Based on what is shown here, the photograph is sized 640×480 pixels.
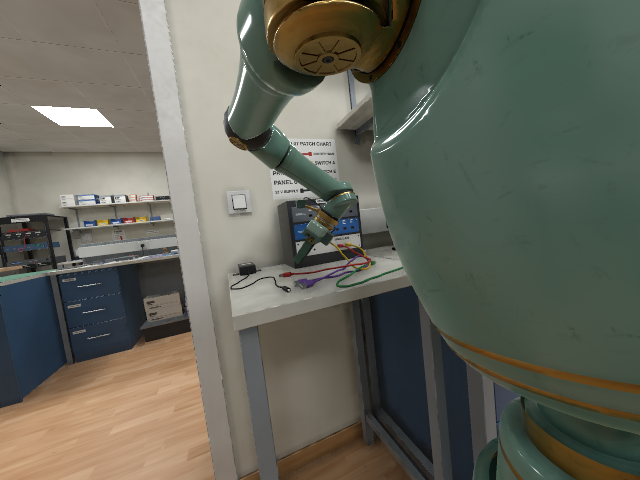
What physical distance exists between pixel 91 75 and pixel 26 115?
148.2cm

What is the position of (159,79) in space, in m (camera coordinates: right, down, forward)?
(-0.530, -0.530, 0.791)

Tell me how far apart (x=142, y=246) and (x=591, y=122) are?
3.396 m

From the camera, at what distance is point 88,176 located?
4404 millimetres

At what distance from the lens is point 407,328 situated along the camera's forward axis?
87.2 cm

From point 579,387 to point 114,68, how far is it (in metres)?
3.686

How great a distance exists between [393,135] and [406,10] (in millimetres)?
92

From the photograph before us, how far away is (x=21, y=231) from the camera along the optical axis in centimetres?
366.3

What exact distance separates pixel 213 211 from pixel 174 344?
2114mm

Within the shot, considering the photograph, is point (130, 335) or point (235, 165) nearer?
point (235, 165)

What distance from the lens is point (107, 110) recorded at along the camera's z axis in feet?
10.336

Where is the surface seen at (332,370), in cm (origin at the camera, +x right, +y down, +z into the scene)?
(5.6, 58.0, 106.5)

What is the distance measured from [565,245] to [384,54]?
0.206m

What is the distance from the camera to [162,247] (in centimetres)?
284.4

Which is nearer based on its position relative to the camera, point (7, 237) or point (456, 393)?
point (456, 393)

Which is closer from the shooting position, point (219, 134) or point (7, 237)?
point (219, 134)

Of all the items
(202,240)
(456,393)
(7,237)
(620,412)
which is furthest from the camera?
(7,237)

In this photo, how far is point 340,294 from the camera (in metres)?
0.510

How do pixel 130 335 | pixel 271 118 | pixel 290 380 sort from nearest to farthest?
1. pixel 271 118
2. pixel 290 380
3. pixel 130 335

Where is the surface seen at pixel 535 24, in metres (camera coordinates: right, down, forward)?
(0.111, -0.111, 0.123)

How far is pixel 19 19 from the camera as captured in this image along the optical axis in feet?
5.952

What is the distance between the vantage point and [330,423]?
3.499 feet

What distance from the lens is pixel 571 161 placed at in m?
0.126
